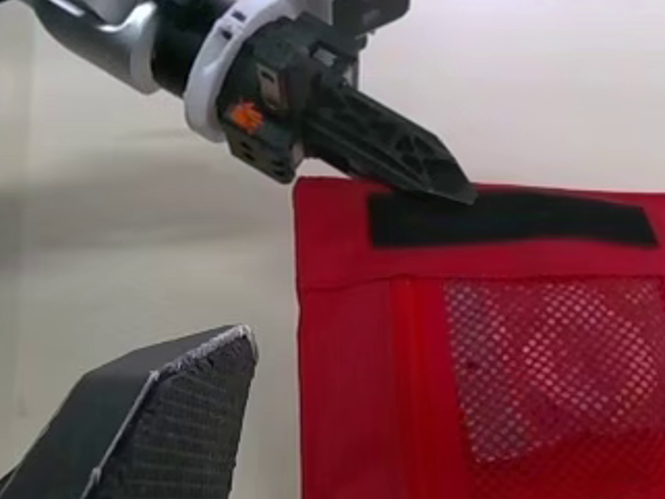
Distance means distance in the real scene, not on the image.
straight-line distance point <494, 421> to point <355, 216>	12.0 cm
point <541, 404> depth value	29.8 cm
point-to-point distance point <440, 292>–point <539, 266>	4.7 cm
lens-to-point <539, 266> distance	34.3 cm
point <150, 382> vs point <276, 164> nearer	point <150, 382>
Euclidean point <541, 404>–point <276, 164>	15.2 cm
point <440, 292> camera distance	33.3 cm
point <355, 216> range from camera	36.8 cm
